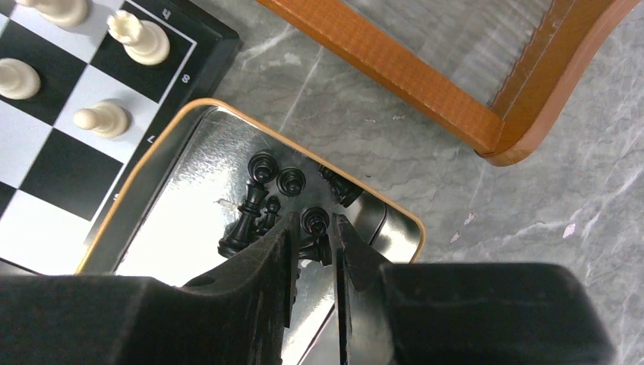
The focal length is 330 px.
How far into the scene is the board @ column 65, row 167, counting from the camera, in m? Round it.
The depth is 0.15 m.
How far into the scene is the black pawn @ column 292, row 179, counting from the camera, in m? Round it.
The depth is 0.16 m.
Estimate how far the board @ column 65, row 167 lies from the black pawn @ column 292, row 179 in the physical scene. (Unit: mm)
I'd say 101 mm.
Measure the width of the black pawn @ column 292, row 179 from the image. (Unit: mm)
15 mm wide.
